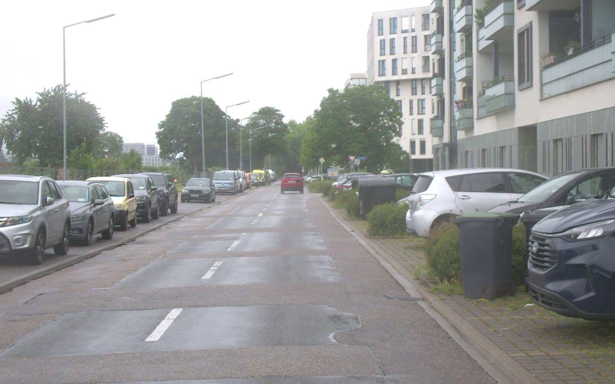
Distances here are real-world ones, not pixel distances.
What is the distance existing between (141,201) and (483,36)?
32.1 meters

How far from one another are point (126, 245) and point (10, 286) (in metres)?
10.3

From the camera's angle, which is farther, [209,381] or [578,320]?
[578,320]

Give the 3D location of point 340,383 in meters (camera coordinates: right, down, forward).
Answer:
(0.25, 1.43, 8.37)

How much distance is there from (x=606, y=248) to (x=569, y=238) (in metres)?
0.42

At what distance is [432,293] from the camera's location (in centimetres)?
1509

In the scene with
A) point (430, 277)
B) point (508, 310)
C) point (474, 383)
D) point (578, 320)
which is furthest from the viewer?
point (430, 277)

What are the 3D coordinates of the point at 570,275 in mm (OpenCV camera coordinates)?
(2319, 735, 9865)

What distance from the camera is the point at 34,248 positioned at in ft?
64.8

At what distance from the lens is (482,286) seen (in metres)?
13.7

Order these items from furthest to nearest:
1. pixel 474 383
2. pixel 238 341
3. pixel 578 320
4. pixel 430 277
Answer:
pixel 430 277
pixel 238 341
pixel 578 320
pixel 474 383

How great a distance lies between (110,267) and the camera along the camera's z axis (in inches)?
809

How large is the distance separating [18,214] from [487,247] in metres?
9.60

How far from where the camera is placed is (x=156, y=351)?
32.5ft

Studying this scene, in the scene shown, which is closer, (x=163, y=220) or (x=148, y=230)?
(x=148, y=230)

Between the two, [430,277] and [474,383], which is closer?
[474,383]

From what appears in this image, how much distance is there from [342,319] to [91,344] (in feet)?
8.99

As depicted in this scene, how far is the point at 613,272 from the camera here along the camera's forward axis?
9.57m

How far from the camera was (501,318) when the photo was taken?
40.4ft

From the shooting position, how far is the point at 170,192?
4286cm

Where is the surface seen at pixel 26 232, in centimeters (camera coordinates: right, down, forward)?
(-494, 71, 1963)

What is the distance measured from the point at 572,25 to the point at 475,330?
1562 inches

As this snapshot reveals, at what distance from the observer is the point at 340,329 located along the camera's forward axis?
1102 centimetres
